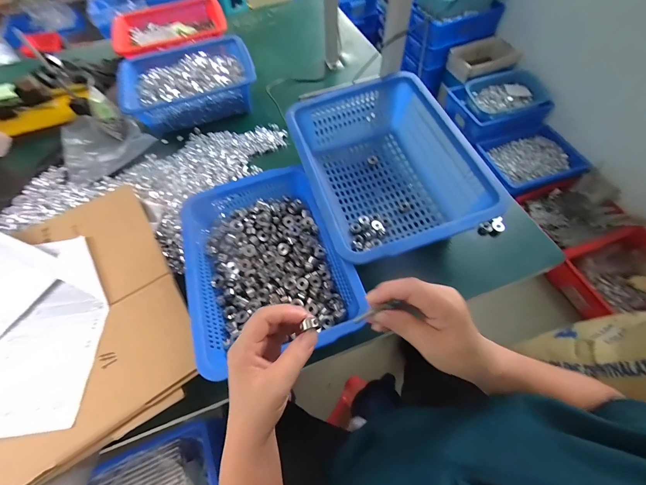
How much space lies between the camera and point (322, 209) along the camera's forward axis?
0.45 meters

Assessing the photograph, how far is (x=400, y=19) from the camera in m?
0.50

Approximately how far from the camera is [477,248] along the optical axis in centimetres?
53.9

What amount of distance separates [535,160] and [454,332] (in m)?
1.53

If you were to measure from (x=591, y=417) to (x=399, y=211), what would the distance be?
0.39 metres

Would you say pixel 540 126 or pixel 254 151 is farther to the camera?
pixel 540 126

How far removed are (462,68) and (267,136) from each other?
1.40 metres

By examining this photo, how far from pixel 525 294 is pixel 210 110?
4.703 ft

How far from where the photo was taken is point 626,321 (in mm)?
814

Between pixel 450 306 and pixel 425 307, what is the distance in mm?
21

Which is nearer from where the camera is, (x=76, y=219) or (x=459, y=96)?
(x=76, y=219)

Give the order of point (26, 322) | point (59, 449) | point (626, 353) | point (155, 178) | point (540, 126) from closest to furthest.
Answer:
point (59, 449)
point (26, 322)
point (155, 178)
point (626, 353)
point (540, 126)

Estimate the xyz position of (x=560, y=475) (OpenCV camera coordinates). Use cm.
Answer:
(16.6, 16.2, 19.7)

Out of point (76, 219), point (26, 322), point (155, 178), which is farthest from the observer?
point (155, 178)

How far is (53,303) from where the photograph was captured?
434 mm

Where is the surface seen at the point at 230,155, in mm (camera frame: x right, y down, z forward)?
(-212, -200, 647)

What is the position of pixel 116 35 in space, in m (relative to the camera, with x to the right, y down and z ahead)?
(-0.603, -0.604, 0.823)

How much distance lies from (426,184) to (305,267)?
294mm

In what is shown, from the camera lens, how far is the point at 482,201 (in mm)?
457

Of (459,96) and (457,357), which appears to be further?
(459,96)

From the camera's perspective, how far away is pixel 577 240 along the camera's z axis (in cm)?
112.8

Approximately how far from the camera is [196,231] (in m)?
0.47

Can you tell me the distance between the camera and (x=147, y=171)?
63.7 centimetres
